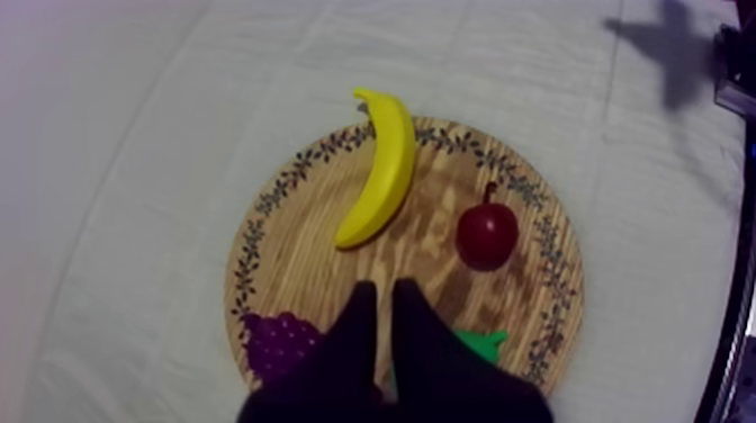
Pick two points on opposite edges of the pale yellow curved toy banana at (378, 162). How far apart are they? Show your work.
Real span ≈ 13.8 cm
Endpoints: (369, 237), (388, 94)
Span in pixels = √((388 − 369)² + (237 − 94)²) = 144 px
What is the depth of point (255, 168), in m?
0.462
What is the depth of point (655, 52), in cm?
38.6
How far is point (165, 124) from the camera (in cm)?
52.0
